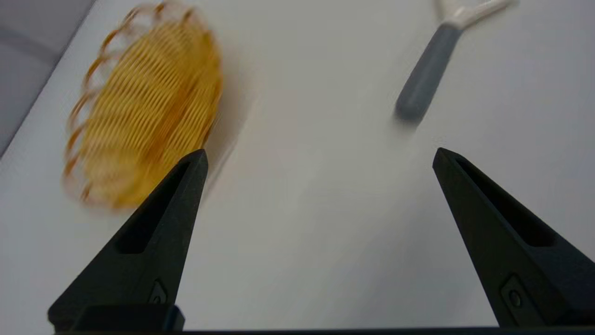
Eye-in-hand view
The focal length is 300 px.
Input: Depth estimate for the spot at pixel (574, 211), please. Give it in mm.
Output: About 223 millimeters
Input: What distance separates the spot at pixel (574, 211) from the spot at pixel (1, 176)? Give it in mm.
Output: About 549 millimeters
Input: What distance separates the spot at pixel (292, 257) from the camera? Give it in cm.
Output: About 25.9 centimeters
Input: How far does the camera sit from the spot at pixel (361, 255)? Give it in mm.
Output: About 249 millimeters
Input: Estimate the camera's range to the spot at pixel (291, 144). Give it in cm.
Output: About 27.1 centimeters
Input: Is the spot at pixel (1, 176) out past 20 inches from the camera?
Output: Nope
